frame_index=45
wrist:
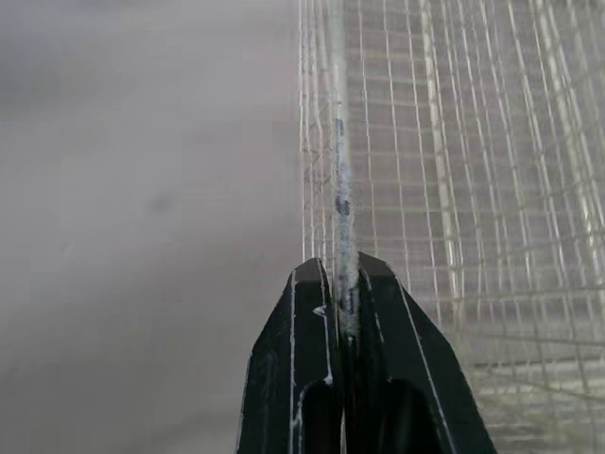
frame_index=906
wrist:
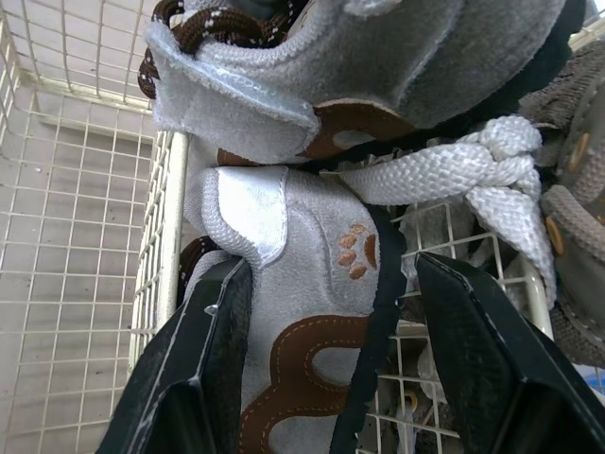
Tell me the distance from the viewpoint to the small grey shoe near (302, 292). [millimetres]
104mm
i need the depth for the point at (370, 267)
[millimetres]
109mm
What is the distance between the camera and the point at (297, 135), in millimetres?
88mm
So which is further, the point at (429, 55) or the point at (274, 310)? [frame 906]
the point at (274, 310)
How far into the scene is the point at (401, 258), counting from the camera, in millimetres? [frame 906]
115mm
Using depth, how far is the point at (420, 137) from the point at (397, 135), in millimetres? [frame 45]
13mm
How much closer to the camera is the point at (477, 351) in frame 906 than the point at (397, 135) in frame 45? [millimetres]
124mm
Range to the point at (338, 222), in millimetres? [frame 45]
78mm
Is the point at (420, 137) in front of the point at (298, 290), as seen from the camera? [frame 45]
no
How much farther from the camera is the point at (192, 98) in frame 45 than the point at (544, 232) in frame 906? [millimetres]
90mm
